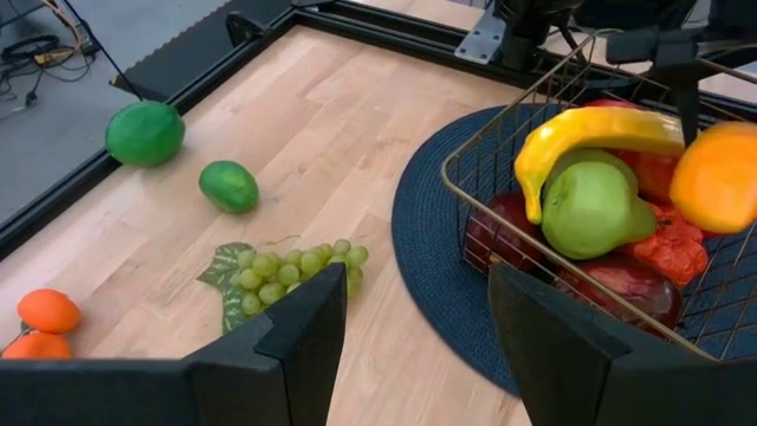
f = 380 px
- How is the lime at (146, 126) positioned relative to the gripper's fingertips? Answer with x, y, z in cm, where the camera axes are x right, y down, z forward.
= (-27.0, -11.9, 30.9)
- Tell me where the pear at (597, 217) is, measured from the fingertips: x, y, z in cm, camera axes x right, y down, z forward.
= (14.5, -1.9, 16.3)
